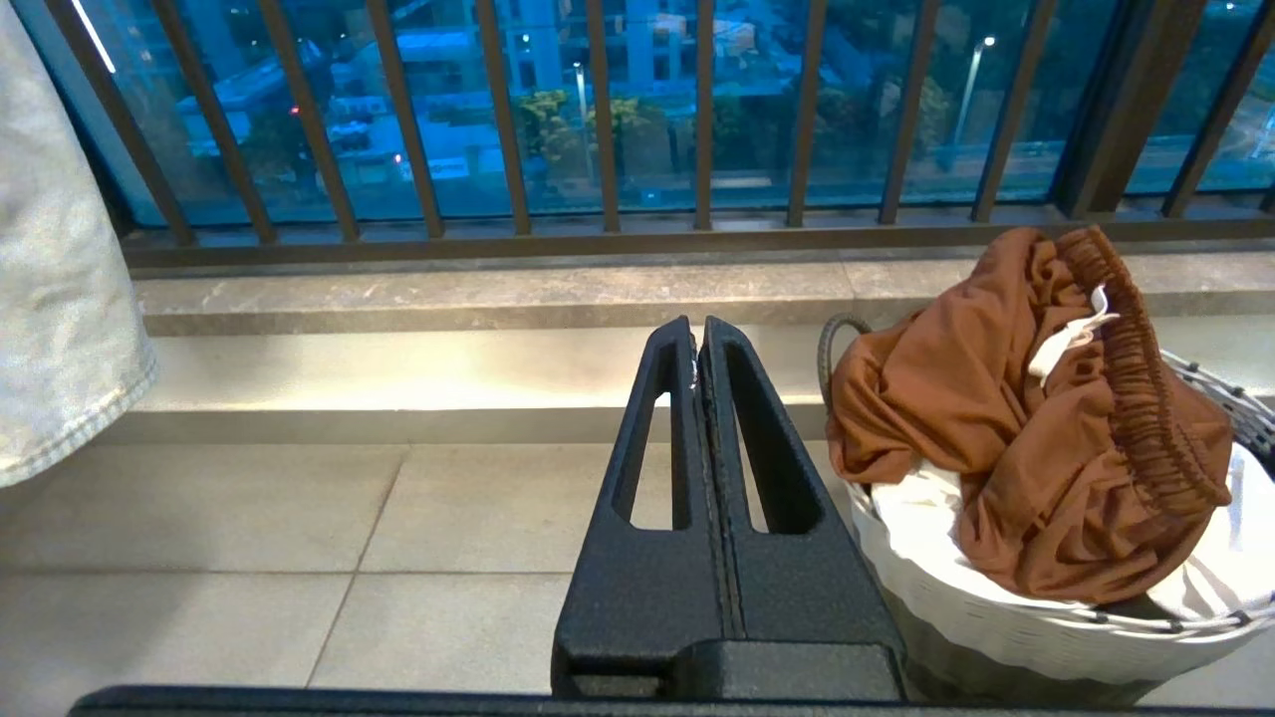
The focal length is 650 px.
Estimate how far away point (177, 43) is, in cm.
79.1
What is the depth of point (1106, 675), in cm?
48.7
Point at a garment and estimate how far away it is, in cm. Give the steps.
Position in the image: (996, 427)
Opposite edges: (935, 300), (1135, 597)
Apparent size = √((1135 − 935)² + (597 − 300)²) = 358 px
Actual size ≈ 26.4 cm
Depth = focal length × actual size / apparent size = 650 × 26.4 / 358 = 47.9 cm
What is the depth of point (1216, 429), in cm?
47.7
